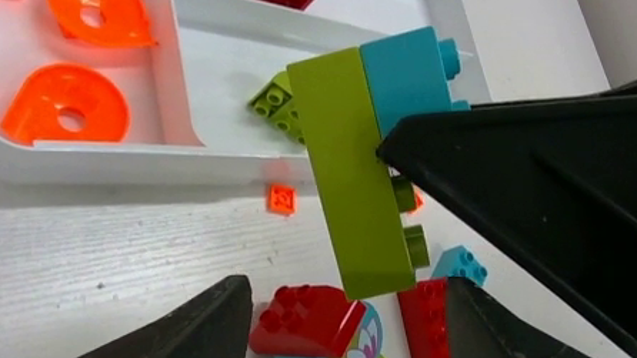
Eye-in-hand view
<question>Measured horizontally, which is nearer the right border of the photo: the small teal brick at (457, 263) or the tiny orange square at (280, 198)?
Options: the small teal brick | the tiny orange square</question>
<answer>the small teal brick</answer>
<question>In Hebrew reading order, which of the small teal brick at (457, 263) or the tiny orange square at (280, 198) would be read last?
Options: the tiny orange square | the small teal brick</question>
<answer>the tiny orange square</answer>
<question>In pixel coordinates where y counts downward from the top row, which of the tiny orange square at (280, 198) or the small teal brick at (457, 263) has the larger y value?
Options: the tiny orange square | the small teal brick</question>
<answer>the small teal brick</answer>
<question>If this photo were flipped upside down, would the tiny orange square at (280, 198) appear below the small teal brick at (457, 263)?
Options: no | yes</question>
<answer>yes</answer>
